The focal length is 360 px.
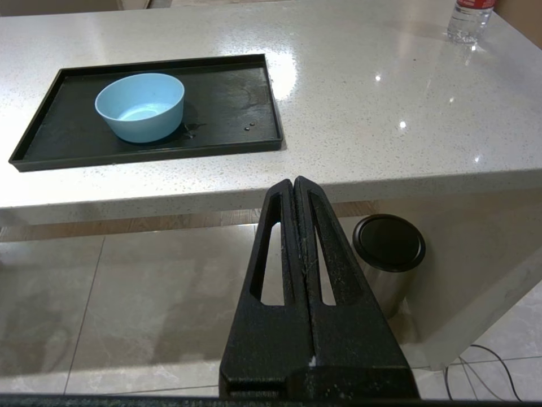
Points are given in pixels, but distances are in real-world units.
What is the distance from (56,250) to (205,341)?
0.717 metres

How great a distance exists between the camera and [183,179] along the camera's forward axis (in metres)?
0.454

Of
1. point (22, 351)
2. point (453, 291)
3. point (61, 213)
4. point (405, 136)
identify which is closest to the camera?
point (61, 213)

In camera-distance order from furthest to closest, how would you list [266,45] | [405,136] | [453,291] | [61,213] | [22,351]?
[22,351] → [453,291] → [266,45] → [405,136] → [61,213]

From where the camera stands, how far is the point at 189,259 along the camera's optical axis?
1.372 m

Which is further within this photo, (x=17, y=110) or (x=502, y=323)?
(x=502, y=323)

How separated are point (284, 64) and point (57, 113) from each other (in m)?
0.381

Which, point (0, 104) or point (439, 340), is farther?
point (439, 340)

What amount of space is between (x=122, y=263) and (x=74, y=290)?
0.184 m

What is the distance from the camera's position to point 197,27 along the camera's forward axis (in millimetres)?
755

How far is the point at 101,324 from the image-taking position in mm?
1197

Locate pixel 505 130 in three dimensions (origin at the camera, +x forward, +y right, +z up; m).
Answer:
(0.523, 0.338, 0.105)

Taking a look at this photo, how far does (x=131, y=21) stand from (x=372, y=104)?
1.845ft

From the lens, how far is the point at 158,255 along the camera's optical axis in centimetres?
138.4

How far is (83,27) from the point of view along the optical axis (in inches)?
29.84

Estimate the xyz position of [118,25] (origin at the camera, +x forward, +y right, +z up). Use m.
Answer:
(0.765, -0.325, 0.380)

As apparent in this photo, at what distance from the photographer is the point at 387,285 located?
3.391 feet

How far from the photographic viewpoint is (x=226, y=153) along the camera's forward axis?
482mm

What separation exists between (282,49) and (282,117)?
0.718 ft

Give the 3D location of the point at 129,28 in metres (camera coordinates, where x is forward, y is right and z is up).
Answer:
(0.756, -0.299, 0.368)

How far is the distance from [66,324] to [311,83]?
112.9cm

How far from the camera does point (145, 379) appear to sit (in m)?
1.080

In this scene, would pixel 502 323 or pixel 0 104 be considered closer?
pixel 0 104
